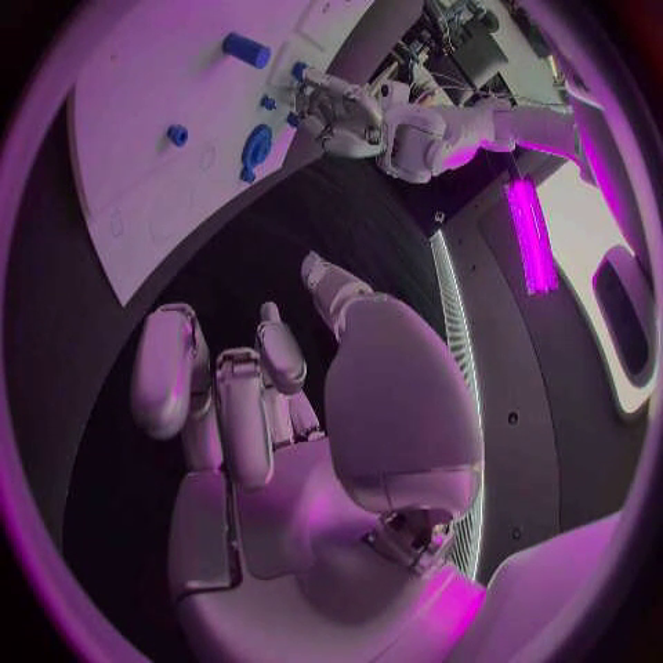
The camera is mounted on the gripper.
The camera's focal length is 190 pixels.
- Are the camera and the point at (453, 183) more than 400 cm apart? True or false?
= false
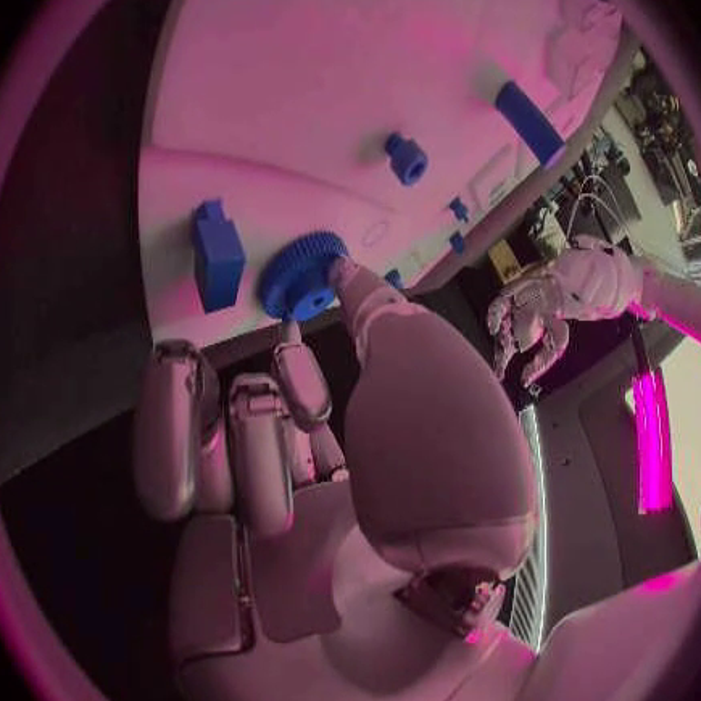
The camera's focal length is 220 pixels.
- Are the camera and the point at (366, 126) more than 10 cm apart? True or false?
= false
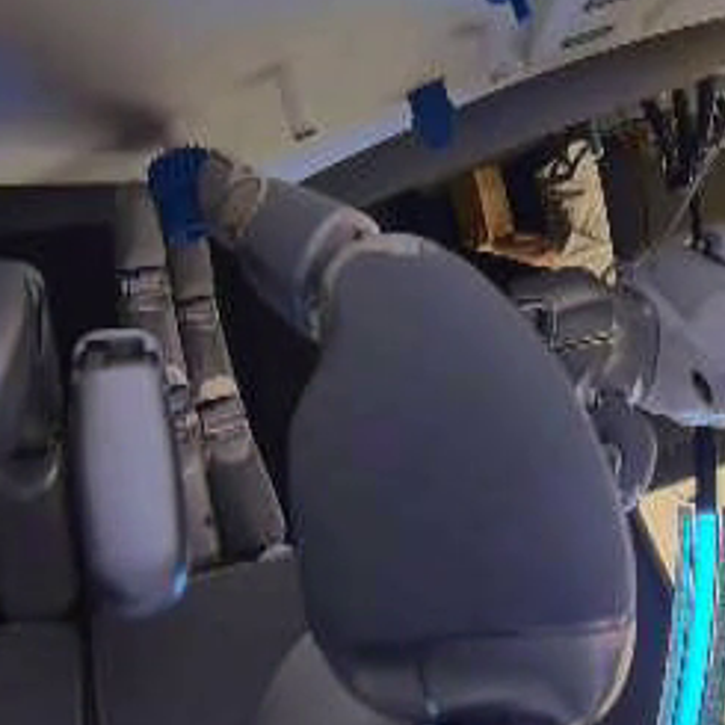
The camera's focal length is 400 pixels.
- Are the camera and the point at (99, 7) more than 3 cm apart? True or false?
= true
